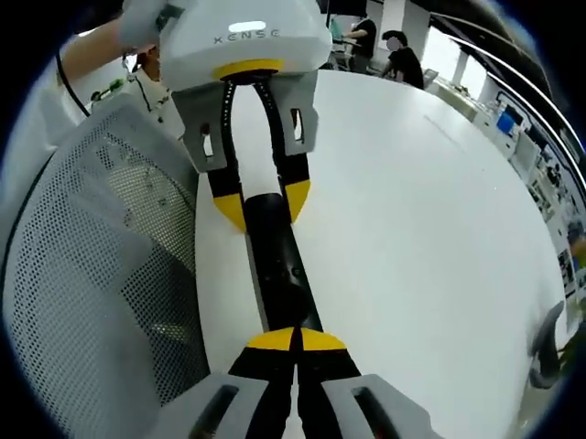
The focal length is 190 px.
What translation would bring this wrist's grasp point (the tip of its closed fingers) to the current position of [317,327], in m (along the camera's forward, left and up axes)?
(-0.001, -0.006, -0.012)

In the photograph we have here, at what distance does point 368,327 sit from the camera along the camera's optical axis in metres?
0.138

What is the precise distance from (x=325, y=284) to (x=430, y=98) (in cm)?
106.3

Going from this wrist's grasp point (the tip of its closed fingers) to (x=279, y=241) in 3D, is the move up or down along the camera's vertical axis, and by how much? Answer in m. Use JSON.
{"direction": "up", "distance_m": 0.049}

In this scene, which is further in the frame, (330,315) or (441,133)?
(441,133)

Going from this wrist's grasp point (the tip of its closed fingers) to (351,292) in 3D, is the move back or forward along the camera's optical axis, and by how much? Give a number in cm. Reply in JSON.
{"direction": "forward", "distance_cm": 2.7}

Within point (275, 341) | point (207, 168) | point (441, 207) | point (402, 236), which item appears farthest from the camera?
point (441, 207)

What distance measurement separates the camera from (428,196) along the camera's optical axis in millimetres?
218

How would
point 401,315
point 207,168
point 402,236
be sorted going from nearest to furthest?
point 207,168
point 401,315
point 402,236

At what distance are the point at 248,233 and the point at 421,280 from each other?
0.176 m

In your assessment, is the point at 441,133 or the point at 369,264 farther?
the point at 441,133

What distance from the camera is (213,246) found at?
0.172 m

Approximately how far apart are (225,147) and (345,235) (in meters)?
0.131

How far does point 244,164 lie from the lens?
9.11 inches

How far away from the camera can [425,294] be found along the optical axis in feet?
0.497

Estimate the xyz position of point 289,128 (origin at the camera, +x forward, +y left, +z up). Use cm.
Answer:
(11.7, 0.3, 7.1)

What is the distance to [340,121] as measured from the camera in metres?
0.304

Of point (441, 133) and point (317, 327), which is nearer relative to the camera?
point (317, 327)

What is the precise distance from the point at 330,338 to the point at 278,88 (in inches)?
5.76

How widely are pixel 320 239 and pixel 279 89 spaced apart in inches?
5.18

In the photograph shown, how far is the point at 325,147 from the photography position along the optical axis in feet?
0.835

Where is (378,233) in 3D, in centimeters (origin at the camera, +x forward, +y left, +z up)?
(18.5, -8.7, 0.0)

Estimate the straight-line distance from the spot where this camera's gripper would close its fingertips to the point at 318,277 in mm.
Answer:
39

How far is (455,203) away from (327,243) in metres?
0.226

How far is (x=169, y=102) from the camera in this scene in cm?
67.3

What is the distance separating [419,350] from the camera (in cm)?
12.4

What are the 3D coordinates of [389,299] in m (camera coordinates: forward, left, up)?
(0.150, -0.085, -0.059)
